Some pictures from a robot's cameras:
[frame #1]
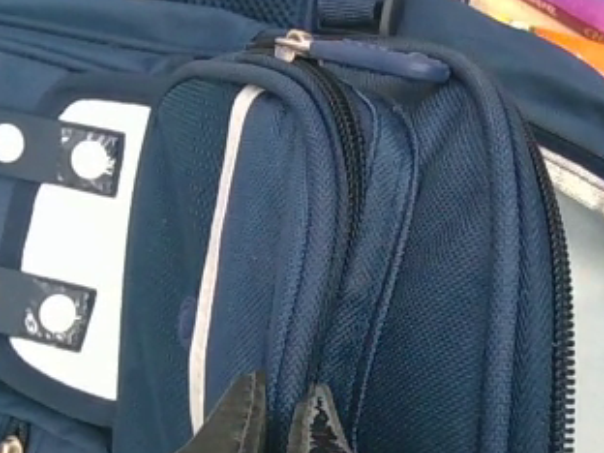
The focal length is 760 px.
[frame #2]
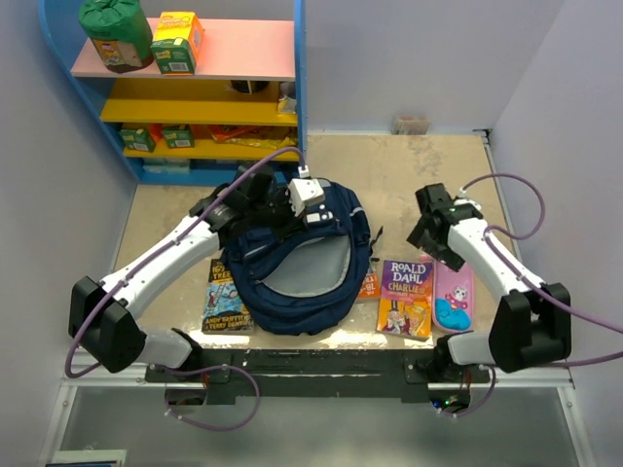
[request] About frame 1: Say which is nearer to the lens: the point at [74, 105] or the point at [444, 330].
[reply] the point at [444, 330]
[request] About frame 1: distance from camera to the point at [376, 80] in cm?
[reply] about 16.6cm
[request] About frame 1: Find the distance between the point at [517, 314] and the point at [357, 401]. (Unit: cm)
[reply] about 3.6cm
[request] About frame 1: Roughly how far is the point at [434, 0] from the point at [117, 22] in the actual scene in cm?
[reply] about 12.6cm
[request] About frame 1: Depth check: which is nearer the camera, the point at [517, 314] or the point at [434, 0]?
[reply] the point at [517, 314]
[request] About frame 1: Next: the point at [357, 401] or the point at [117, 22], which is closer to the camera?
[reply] the point at [357, 401]
